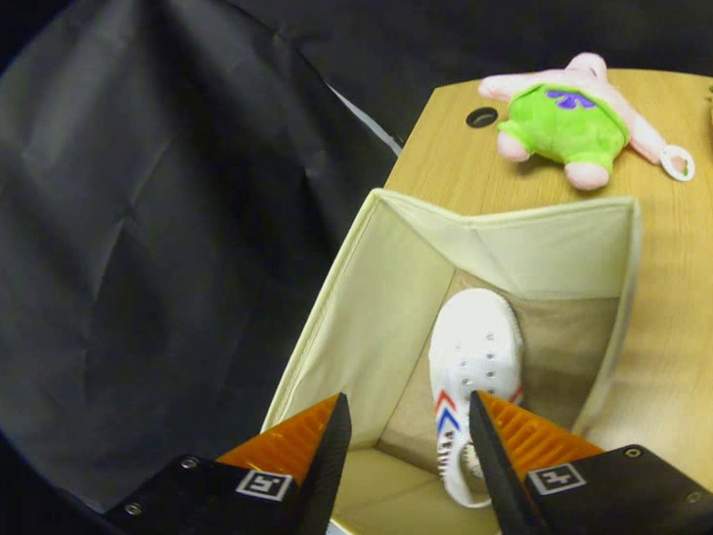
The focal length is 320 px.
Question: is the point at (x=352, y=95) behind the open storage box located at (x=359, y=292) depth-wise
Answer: Yes.

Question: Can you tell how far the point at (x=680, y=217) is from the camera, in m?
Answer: 0.196

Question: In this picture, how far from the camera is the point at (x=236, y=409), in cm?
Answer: 72.2

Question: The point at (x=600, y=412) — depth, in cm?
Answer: 19.6

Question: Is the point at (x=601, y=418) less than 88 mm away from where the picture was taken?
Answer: No.

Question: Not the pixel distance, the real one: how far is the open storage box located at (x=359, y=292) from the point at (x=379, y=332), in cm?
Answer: 5.5

